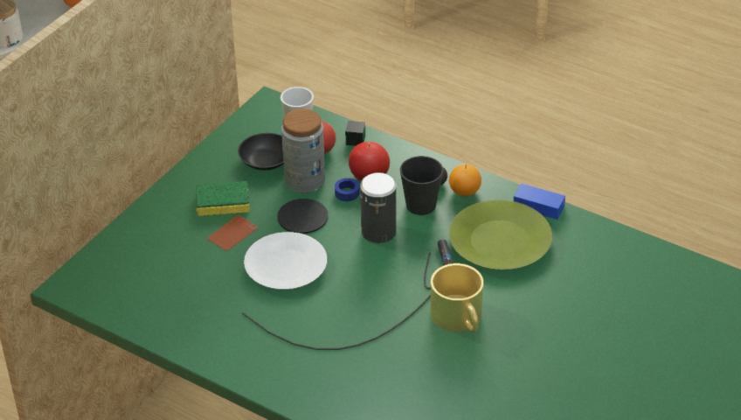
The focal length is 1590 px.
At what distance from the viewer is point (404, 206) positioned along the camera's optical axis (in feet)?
9.97

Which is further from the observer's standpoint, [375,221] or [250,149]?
[250,149]

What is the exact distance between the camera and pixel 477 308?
2.77 m

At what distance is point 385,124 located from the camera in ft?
14.00

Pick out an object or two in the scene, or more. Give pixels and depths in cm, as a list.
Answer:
- card [232, 233]: 298.7 cm
- block [355, 133]: 315.8 cm

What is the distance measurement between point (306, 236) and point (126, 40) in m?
0.50

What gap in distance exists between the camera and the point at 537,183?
160.53 inches

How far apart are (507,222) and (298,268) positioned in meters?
0.41

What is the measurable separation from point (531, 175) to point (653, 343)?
4.525 ft

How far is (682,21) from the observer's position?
461.3 cm

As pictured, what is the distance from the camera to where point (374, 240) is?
9.687ft

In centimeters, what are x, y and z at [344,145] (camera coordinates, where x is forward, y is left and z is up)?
(318.1, 5.2, 12.9)

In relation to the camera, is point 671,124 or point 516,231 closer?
point 516,231

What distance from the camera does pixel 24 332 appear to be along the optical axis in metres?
3.04

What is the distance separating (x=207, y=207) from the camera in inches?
118.67

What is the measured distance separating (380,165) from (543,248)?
36.0cm

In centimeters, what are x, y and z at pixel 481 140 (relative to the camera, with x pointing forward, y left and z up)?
(421.1, -29.5, 18.4)

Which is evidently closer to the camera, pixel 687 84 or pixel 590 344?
pixel 590 344
